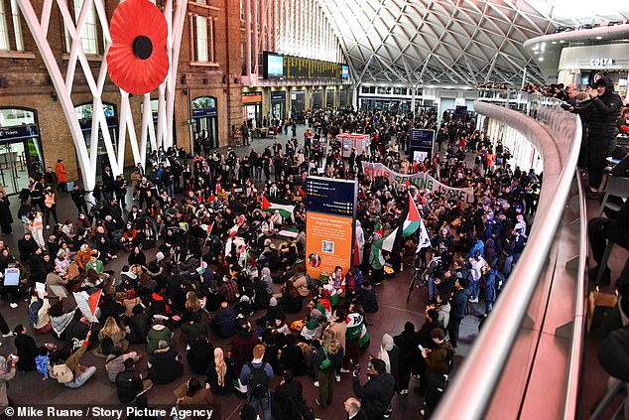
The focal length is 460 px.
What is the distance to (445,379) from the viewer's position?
731 centimetres

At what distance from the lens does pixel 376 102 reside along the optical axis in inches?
2945

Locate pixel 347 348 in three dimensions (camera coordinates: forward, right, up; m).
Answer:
(8.95, 0.65, -2.70)

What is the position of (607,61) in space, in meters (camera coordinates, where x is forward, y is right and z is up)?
(24.94, 15.99, 8.12)

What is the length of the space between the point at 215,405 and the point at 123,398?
1.66m

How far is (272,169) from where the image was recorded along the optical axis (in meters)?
26.8

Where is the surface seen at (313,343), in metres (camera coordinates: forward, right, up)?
(8.77, -0.03, -2.55)

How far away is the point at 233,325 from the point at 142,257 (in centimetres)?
395

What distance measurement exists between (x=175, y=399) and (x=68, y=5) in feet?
68.4

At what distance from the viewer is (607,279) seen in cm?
246

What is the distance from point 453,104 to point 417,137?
154 ft

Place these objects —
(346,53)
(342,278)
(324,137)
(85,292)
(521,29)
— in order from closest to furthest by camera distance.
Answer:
(85,292)
(342,278)
(324,137)
(521,29)
(346,53)

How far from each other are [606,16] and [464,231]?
2527 centimetres

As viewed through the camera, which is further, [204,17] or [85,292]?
[204,17]

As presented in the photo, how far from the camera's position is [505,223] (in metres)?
14.8

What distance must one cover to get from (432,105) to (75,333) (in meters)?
68.3

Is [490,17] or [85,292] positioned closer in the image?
[85,292]

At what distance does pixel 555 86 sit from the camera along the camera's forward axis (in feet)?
59.6

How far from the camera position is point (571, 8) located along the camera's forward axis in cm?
3509

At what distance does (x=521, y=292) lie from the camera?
1.11 m

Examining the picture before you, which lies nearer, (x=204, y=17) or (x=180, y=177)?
(x=180, y=177)

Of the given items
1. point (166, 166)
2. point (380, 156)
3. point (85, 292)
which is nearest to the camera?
point (85, 292)

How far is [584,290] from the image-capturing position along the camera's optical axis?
2.24 metres
